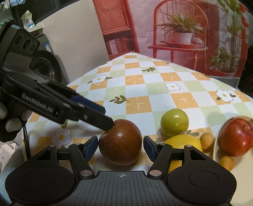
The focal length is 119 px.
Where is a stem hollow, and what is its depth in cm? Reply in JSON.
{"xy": [107, 133], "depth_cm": 12.9}
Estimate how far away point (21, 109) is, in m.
0.122
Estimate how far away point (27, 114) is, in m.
0.133
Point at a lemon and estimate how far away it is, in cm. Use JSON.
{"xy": [183, 141], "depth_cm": 12.5}
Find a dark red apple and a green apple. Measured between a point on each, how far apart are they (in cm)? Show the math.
Dark red apple: at (120, 142), depth ~ 12.0 cm
Green apple: at (174, 122), depth ~ 16.0 cm
Gap across the image ~ 8.0 cm
Depth gap = 16.0 - 12.0 = 4.0 cm
Total distance = sqrt(gap across the image**2 + depth gap**2) = sqrt(8.0**2 + 4.0**2) = 8.9 cm
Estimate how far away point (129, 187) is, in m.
0.048
